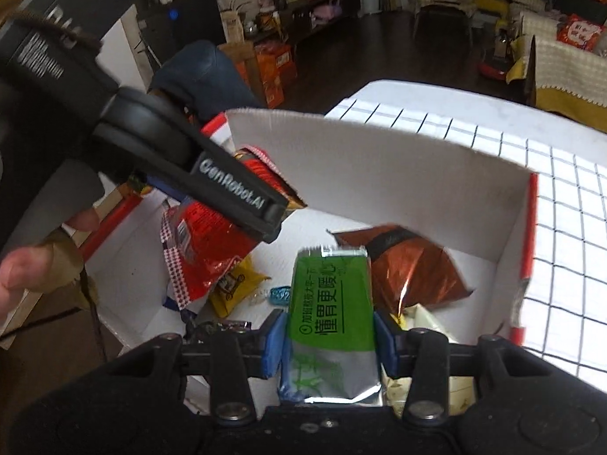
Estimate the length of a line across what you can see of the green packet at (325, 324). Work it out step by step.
True span: about 3.2 cm
Endpoints: (288, 324), (372, 325)
Span in pixels = sqrt((372 - 288)^2 + (325 - 324)^2) = 84 px
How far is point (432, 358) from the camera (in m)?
0.08
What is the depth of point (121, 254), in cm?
22.4
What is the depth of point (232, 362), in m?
0.07
